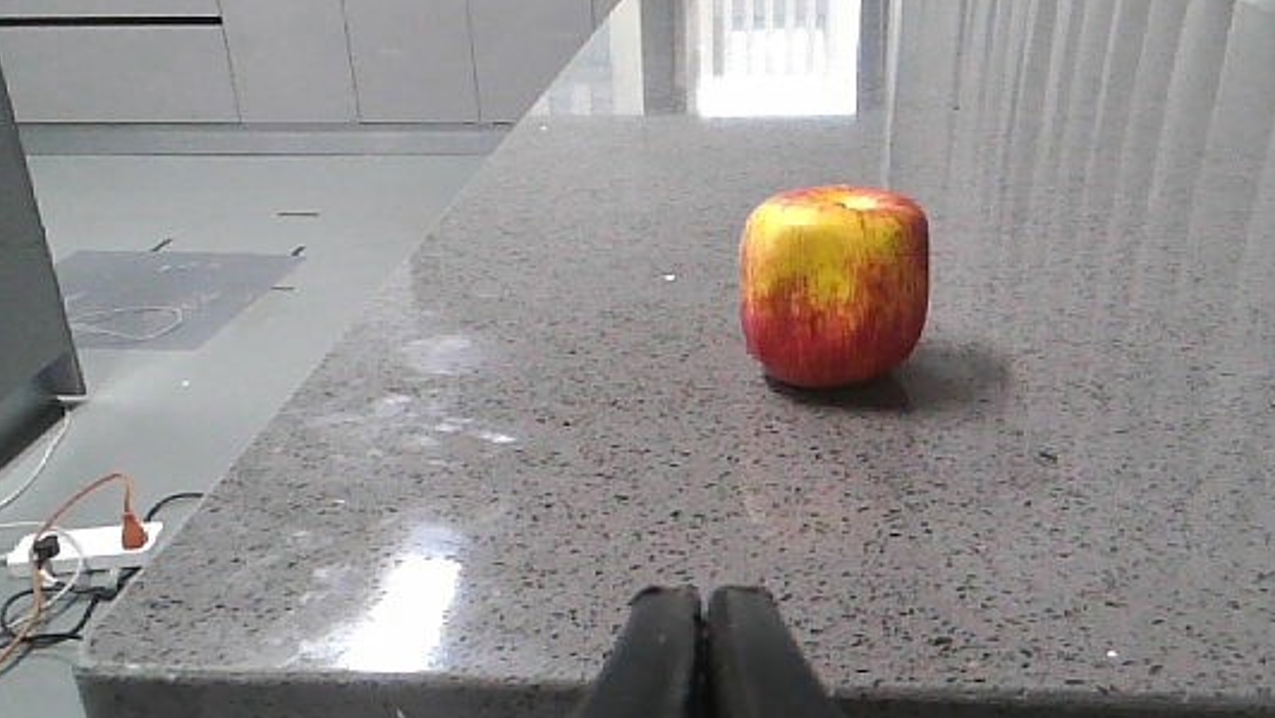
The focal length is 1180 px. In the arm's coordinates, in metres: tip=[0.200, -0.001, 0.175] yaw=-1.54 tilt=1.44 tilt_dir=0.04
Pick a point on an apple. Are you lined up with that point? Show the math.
Apple: pixel (836, 286)
Going straight down, the gripper lands: below the picture
Gap right in the picture ≈ 0.044 m
Gap up in the picture ≈ 0.267 m
Picture right, in the arm's axes = (cos(yaw), sin(yaw)) = (cos(-1.54), sin(-1.54)) = (0.031, -1.000)
Picture up, in the arm's axes = (-sin(yaw), cos(yaw)) = (1.000, 0.031)
Move = gap right × picture right + gap up × picture up = 0.044 × (0.031, -1.000) + 0.267 × (1.000, 0.031) = (0.268, -0.036) m
Goal = tip + move = (0.200, -0.001) + (0.268, -0.036) = (0.468, -0.037) m
Distance to move = √(0.268² + (-0.036)²) = 0.270 m
Lined up (within 0.02 m)? 0.270 ≥ 0.02, so no
